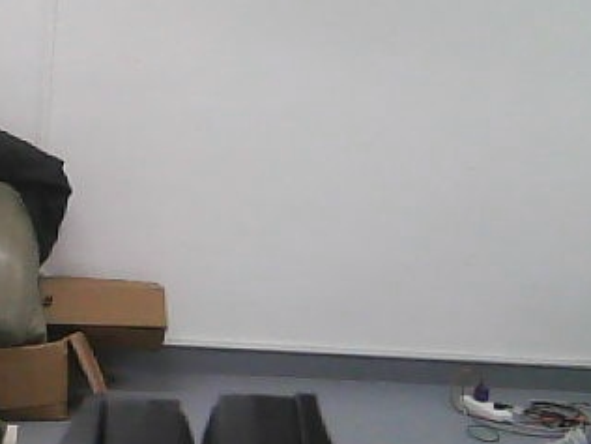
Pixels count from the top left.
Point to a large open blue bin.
I can't tell, because I don't see any large open blue bin.
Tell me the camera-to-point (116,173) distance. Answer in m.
~3.32 m.
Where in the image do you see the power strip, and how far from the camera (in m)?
(490,409), 3.41 m
